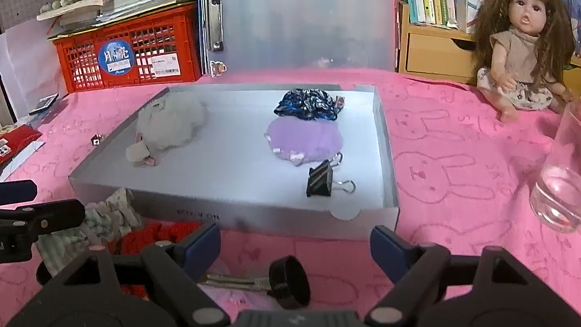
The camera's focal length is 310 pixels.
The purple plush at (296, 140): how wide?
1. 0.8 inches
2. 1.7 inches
2
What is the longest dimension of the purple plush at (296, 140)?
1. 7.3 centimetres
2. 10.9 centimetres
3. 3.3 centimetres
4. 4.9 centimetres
1
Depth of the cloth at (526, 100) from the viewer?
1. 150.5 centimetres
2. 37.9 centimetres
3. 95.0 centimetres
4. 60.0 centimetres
2
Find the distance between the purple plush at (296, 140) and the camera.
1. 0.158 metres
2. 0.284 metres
2
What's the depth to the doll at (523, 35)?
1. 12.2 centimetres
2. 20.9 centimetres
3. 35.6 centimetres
3
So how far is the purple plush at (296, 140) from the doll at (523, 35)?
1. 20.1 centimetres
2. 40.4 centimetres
2
